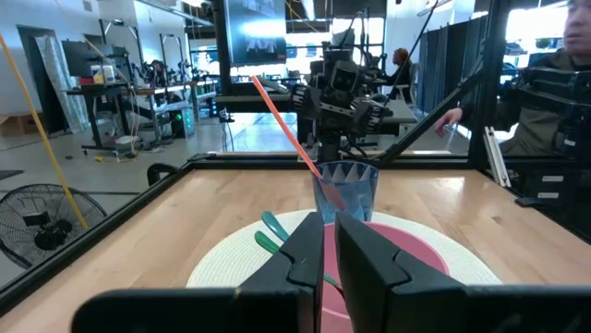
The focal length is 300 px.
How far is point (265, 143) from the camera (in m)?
3.513
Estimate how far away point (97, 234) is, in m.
0.466
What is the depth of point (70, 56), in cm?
403.4
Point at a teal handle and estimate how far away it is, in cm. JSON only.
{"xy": [263, 240], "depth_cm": 27.8}
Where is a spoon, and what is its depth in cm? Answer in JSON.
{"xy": [270, 220], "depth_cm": 30.7}
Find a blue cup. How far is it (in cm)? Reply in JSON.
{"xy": [352, 186], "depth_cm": 36.2}
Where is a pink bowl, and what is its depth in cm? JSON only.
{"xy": [335, 315], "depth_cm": 21.3}
